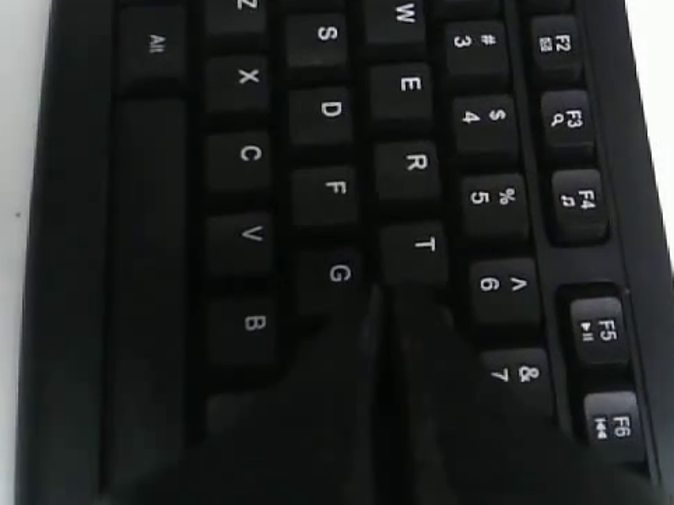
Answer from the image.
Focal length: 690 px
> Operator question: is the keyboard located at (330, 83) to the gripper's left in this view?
yep
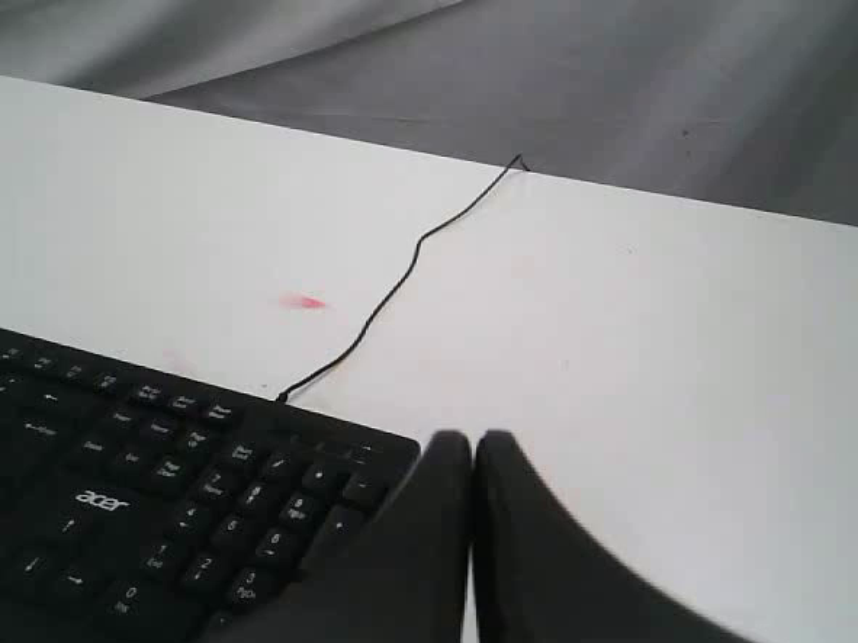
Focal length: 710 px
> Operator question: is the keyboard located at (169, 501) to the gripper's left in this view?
yep
